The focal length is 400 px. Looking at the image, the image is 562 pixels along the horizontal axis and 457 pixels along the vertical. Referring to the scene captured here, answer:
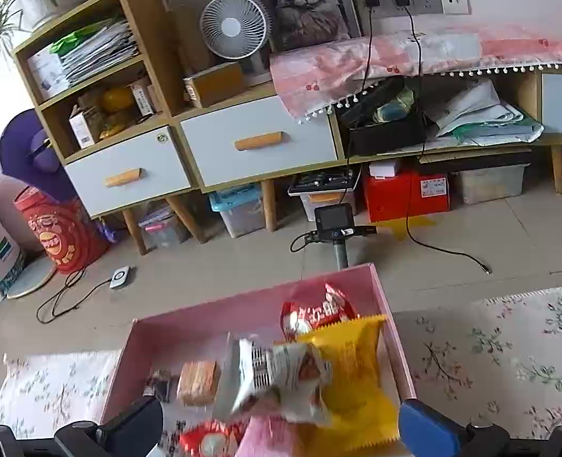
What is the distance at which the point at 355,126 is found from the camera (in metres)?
0.94

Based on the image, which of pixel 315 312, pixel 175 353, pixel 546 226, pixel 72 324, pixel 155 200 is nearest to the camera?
pixel 315 312

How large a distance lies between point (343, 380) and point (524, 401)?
0.15 metres

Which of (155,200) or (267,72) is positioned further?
(155,200)

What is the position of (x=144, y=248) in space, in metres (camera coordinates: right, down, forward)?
(-0.444, 0.053, 1.250)

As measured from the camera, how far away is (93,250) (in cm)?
131.9

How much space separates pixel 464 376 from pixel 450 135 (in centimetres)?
77.0

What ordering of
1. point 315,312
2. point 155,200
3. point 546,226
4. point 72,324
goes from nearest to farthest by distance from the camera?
point 315,312 < point 546,226 < point 72,324 < point 155,200

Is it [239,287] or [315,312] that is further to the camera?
[239,287]

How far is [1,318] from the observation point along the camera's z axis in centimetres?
125.1

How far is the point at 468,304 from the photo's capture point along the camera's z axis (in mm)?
341

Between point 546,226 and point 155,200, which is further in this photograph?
point 155,200

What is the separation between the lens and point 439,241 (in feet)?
3.08

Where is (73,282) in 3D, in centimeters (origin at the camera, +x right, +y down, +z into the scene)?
(-72.9, 16.2, 126.4)

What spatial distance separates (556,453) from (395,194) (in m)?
0.99

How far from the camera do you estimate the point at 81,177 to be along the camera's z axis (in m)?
1.06

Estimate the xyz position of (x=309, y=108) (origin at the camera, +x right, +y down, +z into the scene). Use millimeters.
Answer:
(66, -286, 916)

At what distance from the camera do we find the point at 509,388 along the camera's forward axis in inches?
10.10

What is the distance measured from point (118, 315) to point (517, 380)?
100.6cm

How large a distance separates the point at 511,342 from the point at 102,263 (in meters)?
1.29

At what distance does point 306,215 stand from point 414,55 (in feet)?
1.81

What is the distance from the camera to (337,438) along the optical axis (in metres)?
0.23

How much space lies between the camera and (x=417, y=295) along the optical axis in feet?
2.69
